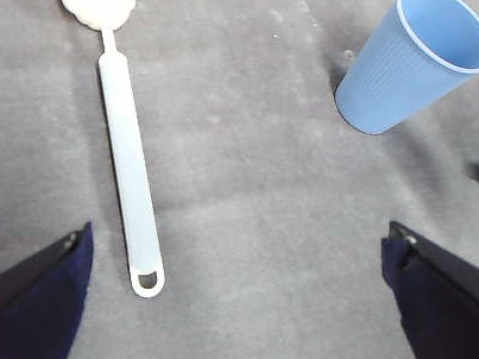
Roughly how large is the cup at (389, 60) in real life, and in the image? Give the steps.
Real size ≈ 12.3 cm
Edge pixels: (335, 94), (472, 11)
Size in pixels = √((472 − 335)² + (94 − 11)²) = 160 px
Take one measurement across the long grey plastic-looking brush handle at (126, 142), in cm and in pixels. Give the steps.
Real size ≈ 16.6 cm
Edge pixels: (113, 50), (150, 296)
Size in pixels = √((150 − 113)² + (296 − 50)²) = 249 px
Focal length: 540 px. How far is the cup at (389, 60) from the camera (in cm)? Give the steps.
Distance from the camera = focal length × real size / size in pixels = 540 × 12.3 / 160 = 41.5 cm
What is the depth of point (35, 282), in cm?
10.0
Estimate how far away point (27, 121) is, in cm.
34.3
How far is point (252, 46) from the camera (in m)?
0.460
